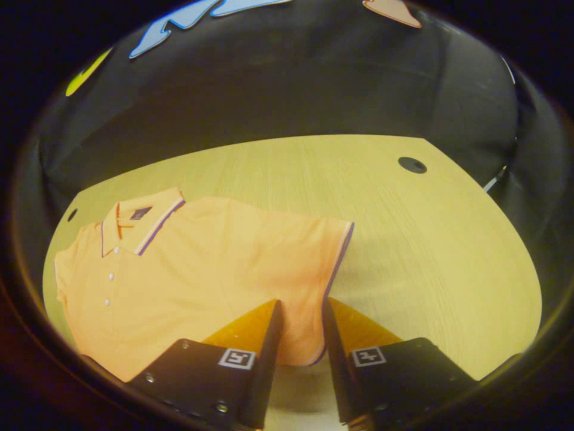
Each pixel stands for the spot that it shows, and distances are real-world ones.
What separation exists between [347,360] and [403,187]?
26.3 centimetres

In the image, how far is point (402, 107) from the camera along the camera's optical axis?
0.315m

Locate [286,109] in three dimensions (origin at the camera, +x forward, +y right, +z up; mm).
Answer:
(343, -5, 248)

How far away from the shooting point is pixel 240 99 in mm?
314

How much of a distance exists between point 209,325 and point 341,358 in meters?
0.123

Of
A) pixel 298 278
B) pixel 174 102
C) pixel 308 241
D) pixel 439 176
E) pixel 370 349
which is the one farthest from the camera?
pixel 174 102

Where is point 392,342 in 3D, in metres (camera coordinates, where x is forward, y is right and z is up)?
(0.067, 0.053, -0.075)

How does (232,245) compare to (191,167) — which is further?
(191,167)

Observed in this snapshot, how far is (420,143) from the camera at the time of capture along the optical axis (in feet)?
1.150

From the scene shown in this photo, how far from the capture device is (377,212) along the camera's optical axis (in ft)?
0.704

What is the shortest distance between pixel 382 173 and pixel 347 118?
19.0 cm

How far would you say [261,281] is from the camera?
0.168 m

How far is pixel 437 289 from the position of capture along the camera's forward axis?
130 mm

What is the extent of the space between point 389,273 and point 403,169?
0.711 feet

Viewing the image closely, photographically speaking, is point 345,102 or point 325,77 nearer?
point 325,77

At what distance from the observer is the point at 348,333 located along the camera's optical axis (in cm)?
8.4

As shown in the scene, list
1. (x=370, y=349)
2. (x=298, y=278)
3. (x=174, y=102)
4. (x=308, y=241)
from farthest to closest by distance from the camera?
(x=174, y=102)
(x=308, y=241)
(x=298, y=278)
(x=370, y=349)

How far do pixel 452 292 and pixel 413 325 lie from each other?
61 mm

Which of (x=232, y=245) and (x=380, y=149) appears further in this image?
(x=380, y=149)

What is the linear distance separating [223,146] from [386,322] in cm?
46.2

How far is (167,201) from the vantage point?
0.267 m

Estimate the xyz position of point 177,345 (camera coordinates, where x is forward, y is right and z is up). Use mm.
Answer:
(62, -56, -71)

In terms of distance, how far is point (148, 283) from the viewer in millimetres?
161
